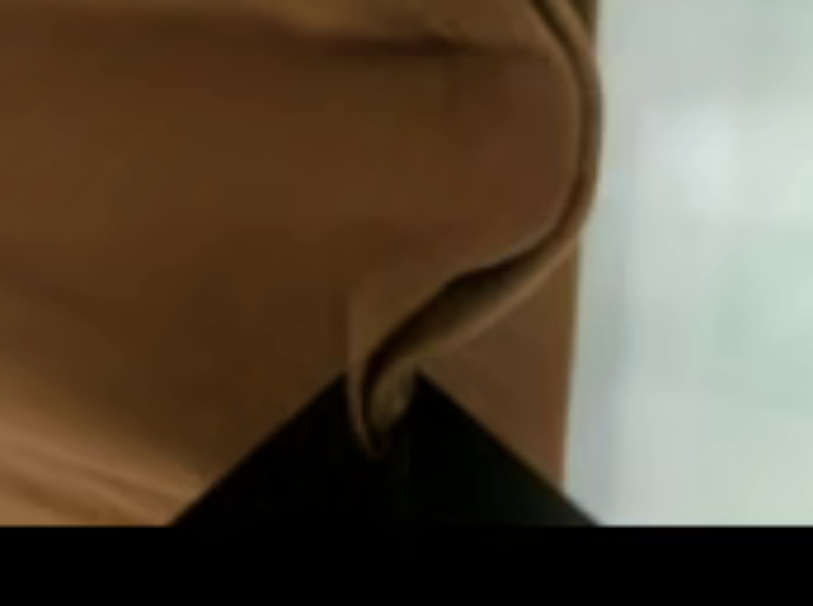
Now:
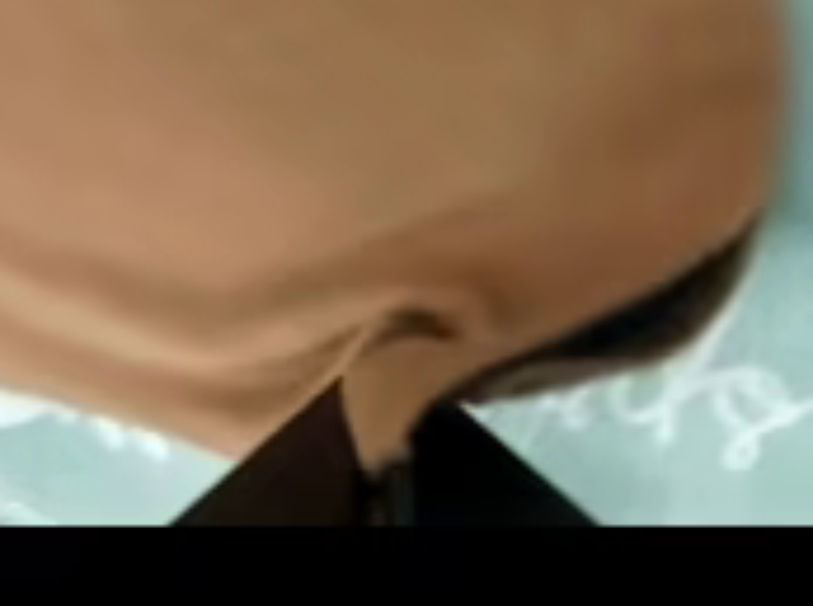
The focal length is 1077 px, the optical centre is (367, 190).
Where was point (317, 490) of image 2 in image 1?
on the gripper
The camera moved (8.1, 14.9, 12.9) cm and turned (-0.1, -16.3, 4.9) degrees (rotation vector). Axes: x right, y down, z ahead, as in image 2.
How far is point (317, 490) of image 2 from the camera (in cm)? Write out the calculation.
Match in image 1: it moves with the camera, so can't triangulate
Depth: about 14.0 cm
